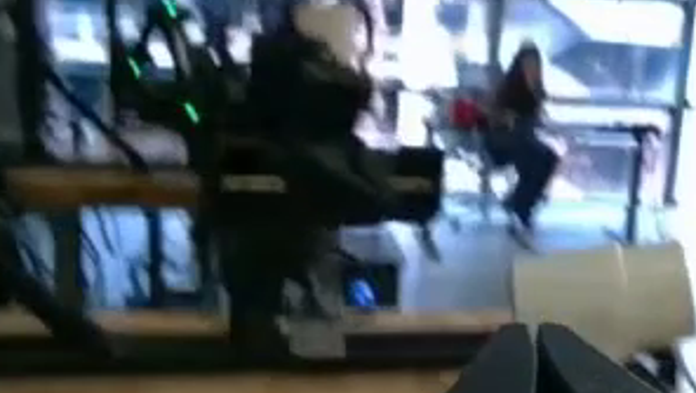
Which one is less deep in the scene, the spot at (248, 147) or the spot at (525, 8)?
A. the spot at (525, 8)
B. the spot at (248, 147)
B
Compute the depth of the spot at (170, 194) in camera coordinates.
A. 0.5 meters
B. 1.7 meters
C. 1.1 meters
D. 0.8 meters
B
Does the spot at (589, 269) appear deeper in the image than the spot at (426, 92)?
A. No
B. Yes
A
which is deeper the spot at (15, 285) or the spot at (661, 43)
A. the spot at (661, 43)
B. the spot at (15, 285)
A
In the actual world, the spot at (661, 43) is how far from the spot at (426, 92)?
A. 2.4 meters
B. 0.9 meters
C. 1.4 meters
C
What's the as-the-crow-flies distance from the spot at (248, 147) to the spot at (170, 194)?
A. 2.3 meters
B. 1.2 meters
B
